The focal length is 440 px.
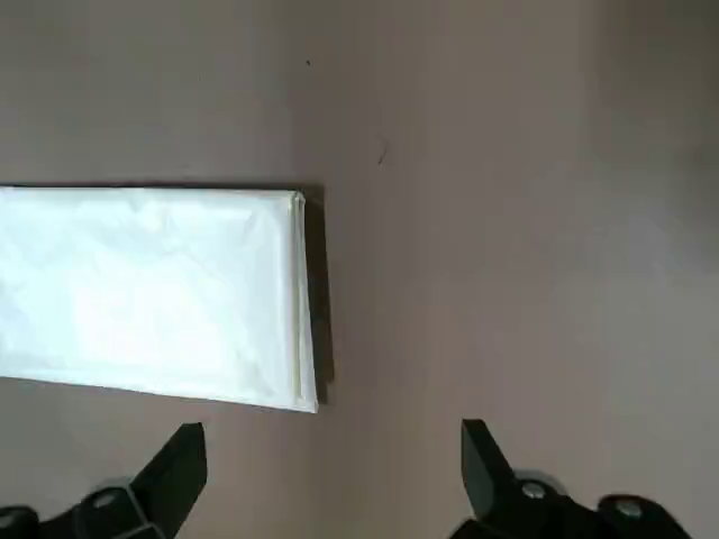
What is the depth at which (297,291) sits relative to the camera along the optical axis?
417 mm

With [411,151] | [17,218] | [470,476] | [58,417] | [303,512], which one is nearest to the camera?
[470,476]

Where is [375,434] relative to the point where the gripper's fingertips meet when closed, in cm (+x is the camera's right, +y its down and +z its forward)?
(2.5, 12.3, 31.8)

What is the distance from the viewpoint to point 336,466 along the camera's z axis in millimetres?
499

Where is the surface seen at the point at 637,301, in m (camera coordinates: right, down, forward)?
(0.238, 0.026, 0.371)

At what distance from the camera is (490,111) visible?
1.146 ft

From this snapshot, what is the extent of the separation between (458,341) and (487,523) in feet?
1.102

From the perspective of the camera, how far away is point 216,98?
39.4 cm

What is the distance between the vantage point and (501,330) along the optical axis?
0.405 meters

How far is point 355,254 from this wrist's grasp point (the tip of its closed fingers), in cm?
26.8

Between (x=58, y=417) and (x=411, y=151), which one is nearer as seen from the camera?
(x=411, y=151)

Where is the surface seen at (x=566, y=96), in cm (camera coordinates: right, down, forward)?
(15.9, -13.6, 33.4)

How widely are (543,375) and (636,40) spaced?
0.285m

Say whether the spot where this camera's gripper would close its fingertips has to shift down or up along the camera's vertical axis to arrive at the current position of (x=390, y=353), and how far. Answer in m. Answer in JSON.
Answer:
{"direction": "down", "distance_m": 0.028}

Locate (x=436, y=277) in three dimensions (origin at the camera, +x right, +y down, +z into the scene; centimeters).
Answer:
(7.0, 0.6, 40.3)

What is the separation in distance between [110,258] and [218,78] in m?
0.227

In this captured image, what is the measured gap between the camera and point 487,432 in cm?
12.4

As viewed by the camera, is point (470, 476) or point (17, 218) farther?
point (17, 218)

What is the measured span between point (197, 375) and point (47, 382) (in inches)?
9.17

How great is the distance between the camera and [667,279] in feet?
1.182

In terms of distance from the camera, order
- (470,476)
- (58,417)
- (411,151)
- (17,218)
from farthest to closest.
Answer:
1. (58,417)
2. (17,218)
3. (411,151)
4. (470,476)

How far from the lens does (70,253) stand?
47.4 cm

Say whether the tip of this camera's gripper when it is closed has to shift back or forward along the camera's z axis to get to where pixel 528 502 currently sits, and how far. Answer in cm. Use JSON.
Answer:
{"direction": "back", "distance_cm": 6.5}

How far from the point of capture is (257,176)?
1.349 ft

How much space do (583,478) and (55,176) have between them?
632 millimetres

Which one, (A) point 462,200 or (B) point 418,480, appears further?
(B) point 418,480

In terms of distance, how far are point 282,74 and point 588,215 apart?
28.5 centimetres
